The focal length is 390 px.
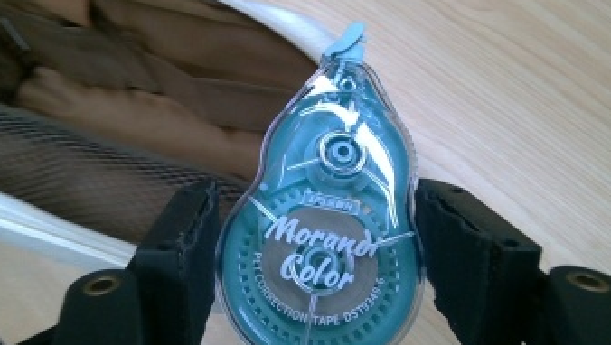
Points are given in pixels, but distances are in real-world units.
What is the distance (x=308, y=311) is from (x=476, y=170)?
0.631ft

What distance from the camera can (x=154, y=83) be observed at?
0.768 ft

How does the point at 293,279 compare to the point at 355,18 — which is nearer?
the point at 293,279

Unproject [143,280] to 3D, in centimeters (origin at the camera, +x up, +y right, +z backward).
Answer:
(-1.9, -2.8, -6.6)

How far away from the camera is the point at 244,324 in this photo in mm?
79

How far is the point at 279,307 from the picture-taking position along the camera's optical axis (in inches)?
3.10

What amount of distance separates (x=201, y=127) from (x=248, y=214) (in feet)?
0.572

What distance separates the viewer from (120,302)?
0.193ft

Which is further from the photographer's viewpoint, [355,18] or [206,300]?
[355,18]

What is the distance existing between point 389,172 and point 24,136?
0.177 m

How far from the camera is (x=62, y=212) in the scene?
171 millimetres

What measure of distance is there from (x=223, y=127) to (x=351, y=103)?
164 millimetres

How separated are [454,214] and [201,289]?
0.052 metres

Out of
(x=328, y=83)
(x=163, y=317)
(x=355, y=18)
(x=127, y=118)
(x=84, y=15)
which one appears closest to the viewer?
(x=163, y=317)

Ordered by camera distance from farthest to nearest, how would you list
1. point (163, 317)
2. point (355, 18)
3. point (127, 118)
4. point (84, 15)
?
1. point (355, 18)
2. point (127, 118)
3. point (84, 15)
4. point (163, 317)

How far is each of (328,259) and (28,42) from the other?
23.5cm

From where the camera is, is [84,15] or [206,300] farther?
[84,15]

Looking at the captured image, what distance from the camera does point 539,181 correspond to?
238 millimetres

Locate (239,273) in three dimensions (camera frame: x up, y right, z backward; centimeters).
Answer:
(-2.1, -1.4, -8.0)

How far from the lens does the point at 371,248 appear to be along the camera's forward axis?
81 millimetres

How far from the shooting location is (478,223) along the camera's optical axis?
75mm

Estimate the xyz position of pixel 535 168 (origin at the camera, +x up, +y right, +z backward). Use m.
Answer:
(0.002, 0.136, -0.240)

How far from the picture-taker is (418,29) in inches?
10.37
